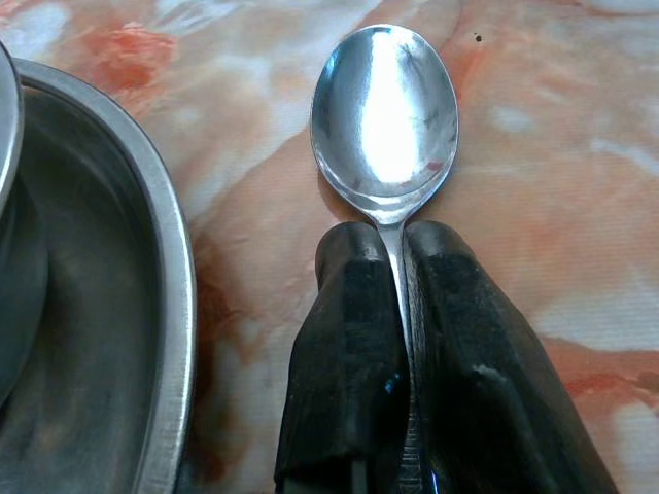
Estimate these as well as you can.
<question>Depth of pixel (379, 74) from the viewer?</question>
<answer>Roughly 5.2 in.</answer>
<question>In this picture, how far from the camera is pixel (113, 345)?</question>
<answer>Roughly 4.0 in.</answer>
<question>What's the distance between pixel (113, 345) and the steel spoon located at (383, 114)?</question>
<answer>Roughly 3.9 in.</answer>
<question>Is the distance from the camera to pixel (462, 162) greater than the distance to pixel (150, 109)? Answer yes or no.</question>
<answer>No.</answer>
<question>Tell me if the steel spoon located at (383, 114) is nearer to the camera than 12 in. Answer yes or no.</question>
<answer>Yes.</answer>
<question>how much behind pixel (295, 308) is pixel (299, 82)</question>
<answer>Roughly 1.6 in.</answer>
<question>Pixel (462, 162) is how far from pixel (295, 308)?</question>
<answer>Roughly 2.5 in.</answer>
